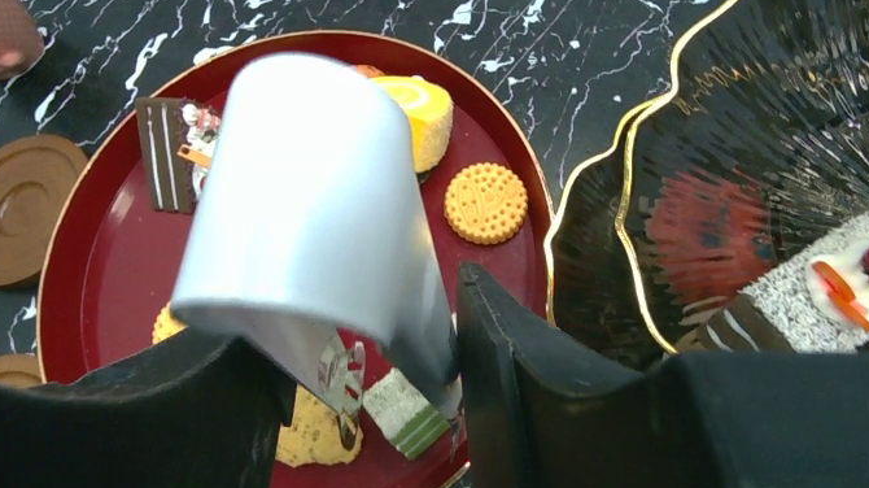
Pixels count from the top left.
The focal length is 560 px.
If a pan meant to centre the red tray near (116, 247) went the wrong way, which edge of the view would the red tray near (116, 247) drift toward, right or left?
left
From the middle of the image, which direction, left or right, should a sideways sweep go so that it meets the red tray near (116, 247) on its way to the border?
left
